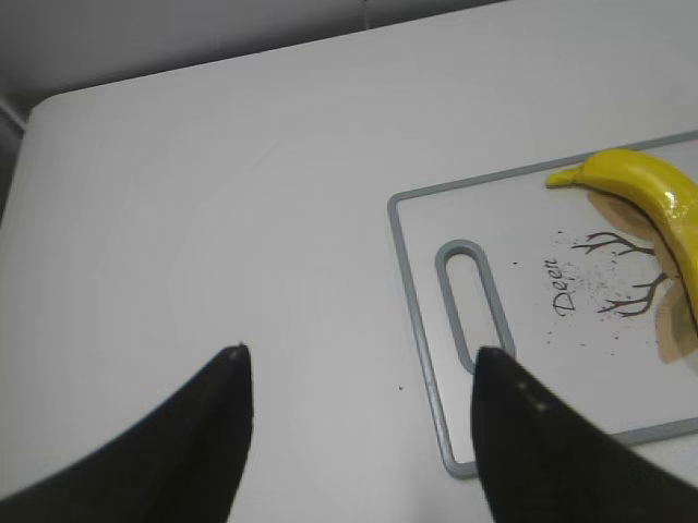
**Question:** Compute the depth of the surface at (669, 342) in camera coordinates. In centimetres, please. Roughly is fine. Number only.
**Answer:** 37

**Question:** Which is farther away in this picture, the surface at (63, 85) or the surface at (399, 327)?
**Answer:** surface at (63, 85)

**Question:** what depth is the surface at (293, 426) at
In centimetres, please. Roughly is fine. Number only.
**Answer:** 39

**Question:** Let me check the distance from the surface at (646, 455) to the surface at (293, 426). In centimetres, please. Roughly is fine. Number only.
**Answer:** 34

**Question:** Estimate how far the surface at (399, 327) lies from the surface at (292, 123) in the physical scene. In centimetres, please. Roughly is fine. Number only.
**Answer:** 24

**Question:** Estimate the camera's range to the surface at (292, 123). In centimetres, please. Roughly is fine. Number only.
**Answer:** 53

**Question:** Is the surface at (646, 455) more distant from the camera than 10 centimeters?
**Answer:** No.

